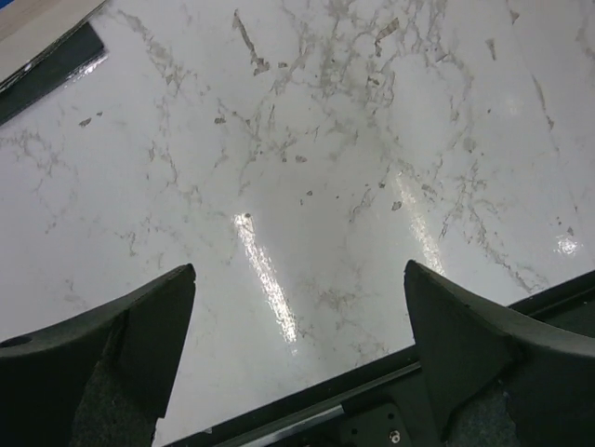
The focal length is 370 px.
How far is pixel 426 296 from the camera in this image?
121mm

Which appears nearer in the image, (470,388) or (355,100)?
(470,388)

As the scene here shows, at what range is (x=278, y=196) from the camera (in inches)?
14.00

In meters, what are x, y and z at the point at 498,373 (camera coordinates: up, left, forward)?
(-0.032, -0.042, 0.077)

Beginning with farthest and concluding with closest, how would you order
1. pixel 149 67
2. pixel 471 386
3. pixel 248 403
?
pixel 248 403 > pixel 149 67 > pixel 471 386

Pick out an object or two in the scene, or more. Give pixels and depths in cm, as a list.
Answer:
- table (307, 140): 35.2 cm

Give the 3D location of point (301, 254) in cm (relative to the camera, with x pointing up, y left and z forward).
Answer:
(-2.9, 0.1, 36.1)

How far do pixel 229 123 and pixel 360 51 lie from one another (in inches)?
5.61

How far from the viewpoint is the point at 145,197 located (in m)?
0.353

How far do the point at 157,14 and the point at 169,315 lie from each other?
1.079 feet

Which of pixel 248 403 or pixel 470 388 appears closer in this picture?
pixel 470 388

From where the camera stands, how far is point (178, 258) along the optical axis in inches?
14.13

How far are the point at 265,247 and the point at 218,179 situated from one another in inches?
3.15

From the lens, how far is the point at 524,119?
13.96 inches

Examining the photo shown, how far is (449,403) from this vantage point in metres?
0.103

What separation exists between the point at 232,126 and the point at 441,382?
0.299m

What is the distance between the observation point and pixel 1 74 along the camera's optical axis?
325 millimetres

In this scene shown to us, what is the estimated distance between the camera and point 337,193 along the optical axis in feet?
1.170
